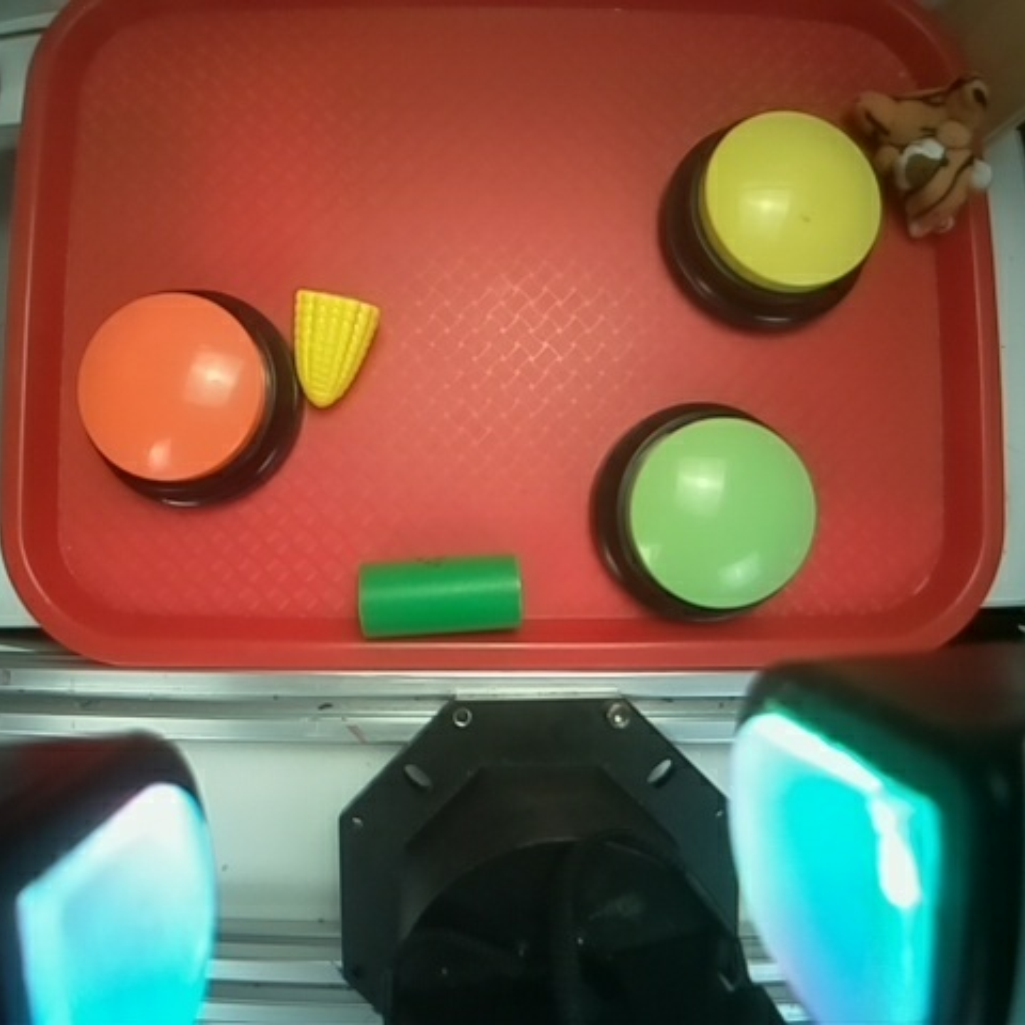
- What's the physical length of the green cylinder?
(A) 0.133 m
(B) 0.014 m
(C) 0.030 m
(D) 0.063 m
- (D)
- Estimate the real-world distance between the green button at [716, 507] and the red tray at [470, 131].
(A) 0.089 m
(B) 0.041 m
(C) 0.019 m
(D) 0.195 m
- (D)
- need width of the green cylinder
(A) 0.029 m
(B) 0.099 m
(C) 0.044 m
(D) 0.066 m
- (A)
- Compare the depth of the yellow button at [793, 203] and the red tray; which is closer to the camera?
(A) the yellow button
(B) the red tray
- (A)
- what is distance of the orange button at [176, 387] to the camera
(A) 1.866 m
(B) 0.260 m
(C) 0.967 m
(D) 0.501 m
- (B)
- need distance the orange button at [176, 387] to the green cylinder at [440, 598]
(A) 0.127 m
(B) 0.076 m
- (A)
